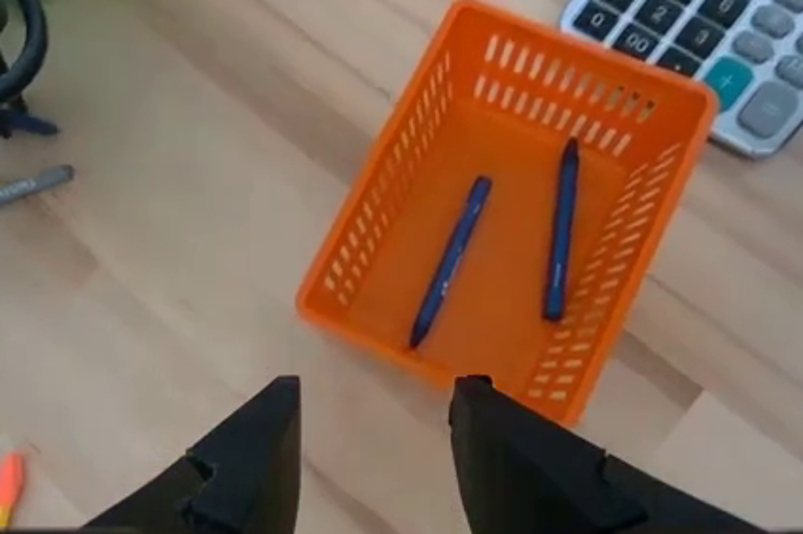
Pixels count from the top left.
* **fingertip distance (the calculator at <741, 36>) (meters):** 0.284
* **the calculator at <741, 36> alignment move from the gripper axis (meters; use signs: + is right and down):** 0.180, -0.069
